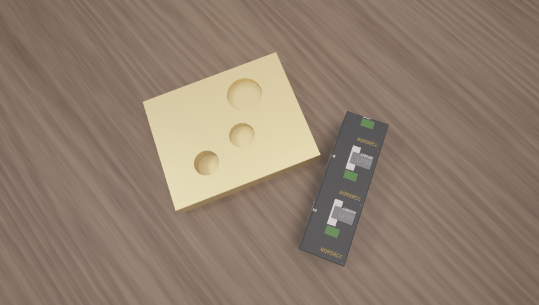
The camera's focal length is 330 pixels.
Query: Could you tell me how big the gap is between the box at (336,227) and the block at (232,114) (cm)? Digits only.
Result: 0.9
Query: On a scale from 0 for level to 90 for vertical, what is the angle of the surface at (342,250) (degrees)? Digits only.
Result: 0
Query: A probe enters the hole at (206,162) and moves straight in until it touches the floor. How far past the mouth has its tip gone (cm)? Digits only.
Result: 1.8
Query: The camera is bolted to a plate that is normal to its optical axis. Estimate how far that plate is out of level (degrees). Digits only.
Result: 14
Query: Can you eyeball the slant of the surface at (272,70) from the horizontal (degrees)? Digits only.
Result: 0
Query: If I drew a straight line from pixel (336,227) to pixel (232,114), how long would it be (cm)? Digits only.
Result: 15.3
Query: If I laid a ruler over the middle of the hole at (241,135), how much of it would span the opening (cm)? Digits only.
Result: 2.7
